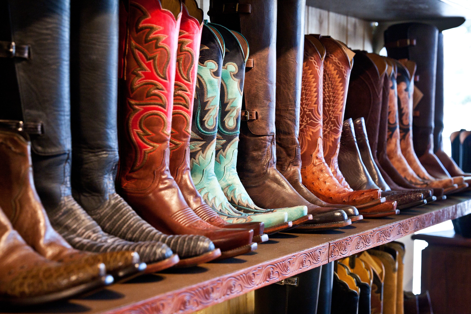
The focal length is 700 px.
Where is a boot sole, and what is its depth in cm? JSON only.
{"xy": [324, 226], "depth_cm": 133.8}
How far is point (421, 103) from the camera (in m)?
2.223
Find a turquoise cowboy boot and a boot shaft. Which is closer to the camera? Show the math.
Turquoise cowboy boot: pixel (209, 137), depth ≈ 129.4 cm
Boot shaft: pixel (311, 99), depth ≈ 158.5 cm
Compare the depths: 129.4 < 158.5
Closer: turquoise cowboy boot
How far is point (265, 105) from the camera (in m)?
1.429
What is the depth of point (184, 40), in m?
1.207
